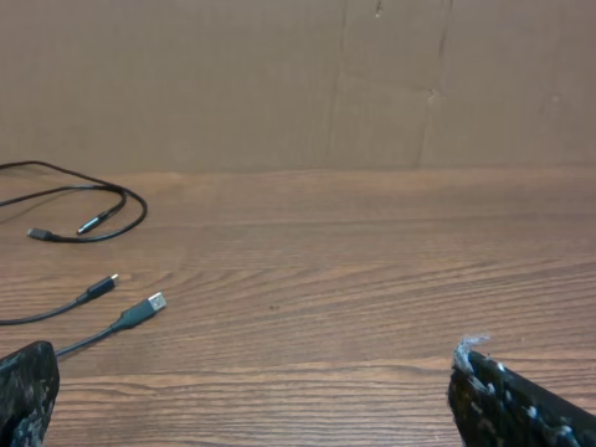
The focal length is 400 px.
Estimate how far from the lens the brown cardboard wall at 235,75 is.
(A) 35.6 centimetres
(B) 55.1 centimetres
(B)

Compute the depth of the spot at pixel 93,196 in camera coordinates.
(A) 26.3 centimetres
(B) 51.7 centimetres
(B)

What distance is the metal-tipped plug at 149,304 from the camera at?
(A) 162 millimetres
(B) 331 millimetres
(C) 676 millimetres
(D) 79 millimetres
(B)

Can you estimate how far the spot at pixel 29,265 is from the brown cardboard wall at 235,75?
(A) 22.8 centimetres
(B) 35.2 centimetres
(B)

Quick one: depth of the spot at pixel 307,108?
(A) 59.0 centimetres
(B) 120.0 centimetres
(A)

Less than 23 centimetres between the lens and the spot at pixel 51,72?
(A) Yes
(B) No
(B)

